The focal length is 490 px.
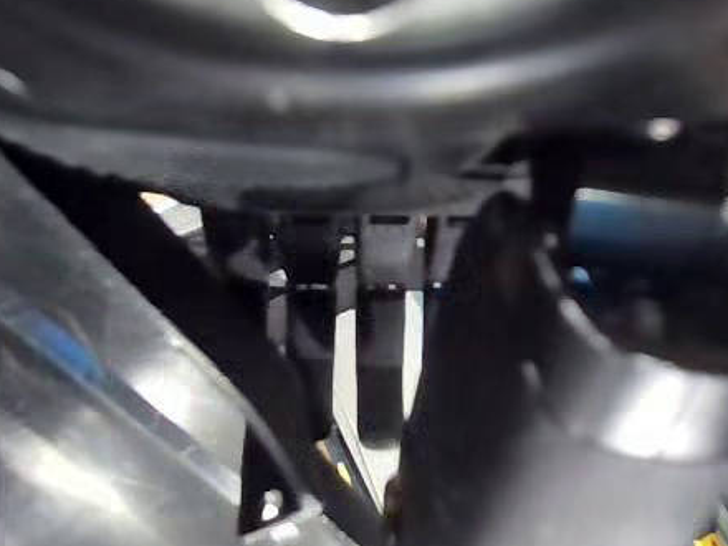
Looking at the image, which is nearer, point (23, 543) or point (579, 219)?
point (579, 219)

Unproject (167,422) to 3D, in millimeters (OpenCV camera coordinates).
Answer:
(-44, 34, 107)

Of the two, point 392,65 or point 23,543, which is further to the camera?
point 23,543

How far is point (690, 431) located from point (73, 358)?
104mm

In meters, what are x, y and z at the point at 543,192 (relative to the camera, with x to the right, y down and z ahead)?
(0.017, -0.008, 0.049)

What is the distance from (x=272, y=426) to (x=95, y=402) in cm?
3.9

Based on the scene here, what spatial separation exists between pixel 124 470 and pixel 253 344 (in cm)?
4.7

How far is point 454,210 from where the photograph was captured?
2.73 inches

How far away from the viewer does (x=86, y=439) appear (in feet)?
0.357

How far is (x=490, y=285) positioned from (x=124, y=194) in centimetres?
6.6

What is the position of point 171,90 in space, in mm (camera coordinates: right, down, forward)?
(-18, -17, 47)

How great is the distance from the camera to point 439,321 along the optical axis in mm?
64

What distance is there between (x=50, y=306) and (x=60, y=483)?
51 mm

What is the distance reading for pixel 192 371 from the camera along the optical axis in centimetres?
10.0

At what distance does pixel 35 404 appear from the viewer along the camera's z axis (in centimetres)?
10.3

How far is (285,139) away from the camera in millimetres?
51

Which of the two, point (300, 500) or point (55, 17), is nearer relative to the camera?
point (55, 17)

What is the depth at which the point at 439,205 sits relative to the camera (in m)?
0.066

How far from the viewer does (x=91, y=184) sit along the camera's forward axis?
81mm

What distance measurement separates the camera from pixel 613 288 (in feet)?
0.151

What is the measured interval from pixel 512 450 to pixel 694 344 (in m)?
0.018
